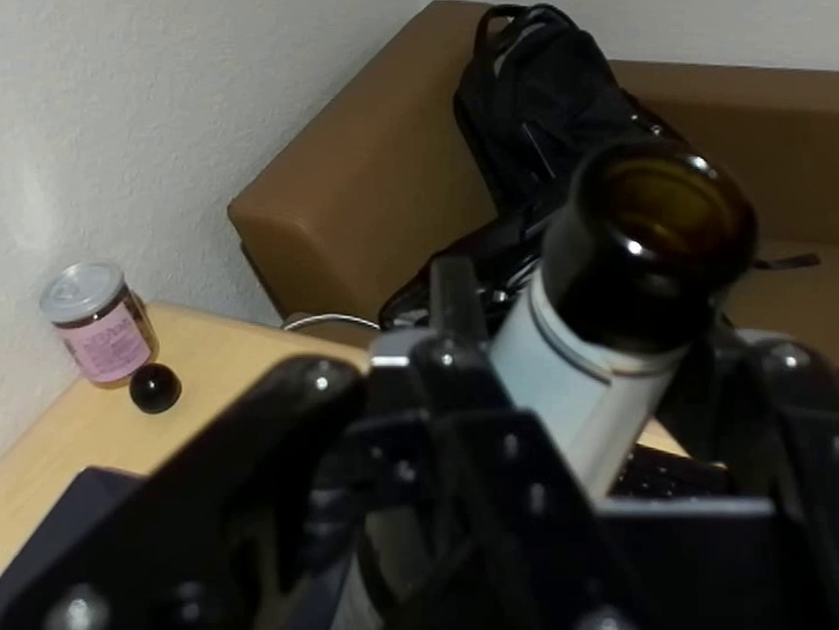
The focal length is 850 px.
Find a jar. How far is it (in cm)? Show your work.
Pixel: (111, 339)
Edges: (68, 268), (133, 374)
Apparent size = sqrt((133 - 68)**2 + (374 - 268)**2) = 124 px
True size ~ 13.0 cm
Depth = focal length * true size / apparent size = 850 * 13.0 / 124 = 89.1 cm
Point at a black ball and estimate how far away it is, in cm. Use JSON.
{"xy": [154, 388], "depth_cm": 86.1}
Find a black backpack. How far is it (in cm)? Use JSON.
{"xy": [539, 90], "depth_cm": 113.3}
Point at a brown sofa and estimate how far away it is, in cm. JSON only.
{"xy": [799, 125], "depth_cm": 120.7}
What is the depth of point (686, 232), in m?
0.124
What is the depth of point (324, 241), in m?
0.979
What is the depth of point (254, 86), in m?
1.130
